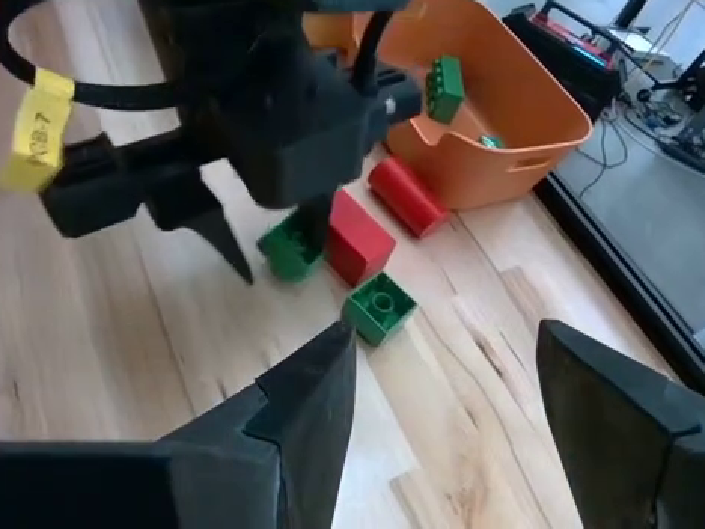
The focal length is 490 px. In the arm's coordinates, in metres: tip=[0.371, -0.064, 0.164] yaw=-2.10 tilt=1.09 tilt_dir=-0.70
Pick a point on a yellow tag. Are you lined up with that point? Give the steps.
Yellow tag: at (36, 128)
Going straight down, the gripper lands at: (315, 518)
Gap right in the picture ≈ -0.129 m
Gap up in the picture ≈ 0.086 m
Picture right, in the arm's axes = (cos(yaw), sin(yaw)) = (cos(-2.10), sin(-2.10)) = (-0.505, -0.863)
Picture up, in the arm's axes = (-sin(yaw), cos(yaw)) = (0.863, -0.505)
Move = gap right × picture right + gap up × picture up = -0.129 × (-0.505, -0.863) + 0.086 × (0.863, -0.505) = (0.139, 0.068) m
Target = tip + move = (0.371, -0.064) + (0.139, 0.068) = (0.510, 0.004) m
Length of the move = √(0.139² + 0.068²) = 0.155 m
Lined up (within 0.02 m)? 0.155 ≥ 0.02, so no
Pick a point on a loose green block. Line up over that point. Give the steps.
Loose green block: at (378, 306)
Going straight down, the gripper lands at: (315, 518)
Gap right in the picture ≈ 0.024 m
Gap up in the picture ≈ 0.117 m
Picture right, in the arm's axes = (cos(yaw), sin(yaw)) = (cos(-2.10), sin(-2.10)) = (-0.505, -0.863)
Picture up, in the arm's axes = (-sin(yaw), cos(yaw)) = (0.863, -0.505)
Move = gap right × picture right + gap up × picture up = 0.024 × (-0.505, -0.863) + 0.117 × (0.863, -0.505) = (0.089, -0.080) m
Target = tip + move = (0.371, -0.064) + (0.089, -0.080) = (0.460, -0.144) m
Length of the move = √(0.089² + (-0.080)²) = 0.120 m
Already lined up (within 0.02 m)? 0.120 ≥ 0.02, so no
